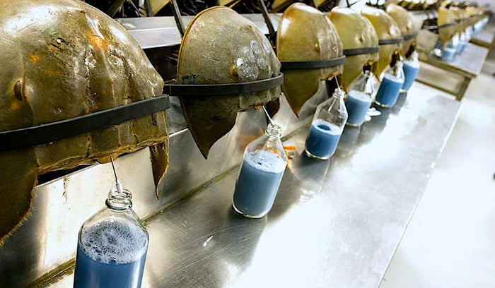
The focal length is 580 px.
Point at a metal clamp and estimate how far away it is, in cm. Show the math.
Pixel: (223, 88)
Opposite edges: (165, 91), (282, 82)
Apparent size = √((282 - 165)² + (91 - 82)²) = 117 px
Physical size ≈ 17.9 cm
Distance from the camera = focal length · physical size / apparent size = 580 · 17.9 / 117 = 88.7 cm
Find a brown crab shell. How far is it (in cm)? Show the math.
Pixel: (222, 64)
Opposite edges: (205, 157), (233, 10)
Apparent size = √((233 - 205)² + (157 - 10)²) = 150 px
Physical size ≈ 23.2 cm
Distance from the camera = focal length · physical size / apparent size = 580 · 23.2 / 150 = 89.7 cm
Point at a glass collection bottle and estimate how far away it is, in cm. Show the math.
Pixel: (260, 174)
Opposite edges: (247, 217), (275, 124)
Apparent size = √((275 - 247)² + (217 - 124)²) = 97 px
Physical size ≈ 17.7 cm
Distance from the camera = focal length · physical size / apparent size = 580 · 17.7 / 97 = 105.8 cm
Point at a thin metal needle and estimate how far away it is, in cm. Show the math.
Pixel: (117, 178)
Opposite edges: (110, 156), (120, 191)
Apparent size = √((120 - 110)² + (191 - 156)²) = 36 px
Physical size ≈ 4.8 cm
Distance from the camera = focal length · physical size / apparent size = 580 · 4.8 / 36 = 77.3 cm
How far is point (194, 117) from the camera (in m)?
0.92
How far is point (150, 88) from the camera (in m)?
0.72
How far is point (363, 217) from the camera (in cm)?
118.7
